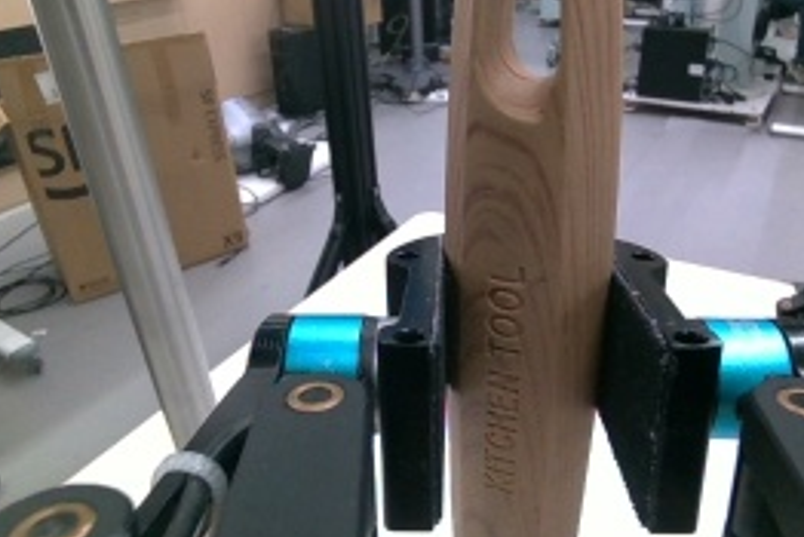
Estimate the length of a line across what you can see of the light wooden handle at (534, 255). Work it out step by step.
Real span ≈ 2.2 cm
Opposite edges: (449, 253), (611, 257)
Span in the image = √((611 - 449)² + (257 - 253)²) = 162 px
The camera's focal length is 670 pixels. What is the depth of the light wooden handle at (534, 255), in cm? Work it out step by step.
Distance = focal length · real span / span in the image = 670 · 2.2 / 162 = 9.1 cm
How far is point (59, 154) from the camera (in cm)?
168.2
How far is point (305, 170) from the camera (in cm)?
249.8
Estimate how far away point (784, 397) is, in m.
0.071
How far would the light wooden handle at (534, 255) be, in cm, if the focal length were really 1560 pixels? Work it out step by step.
Distance = focal length · real span / span in the image = 1560 · 2.2 / 162 = 21.2 cm
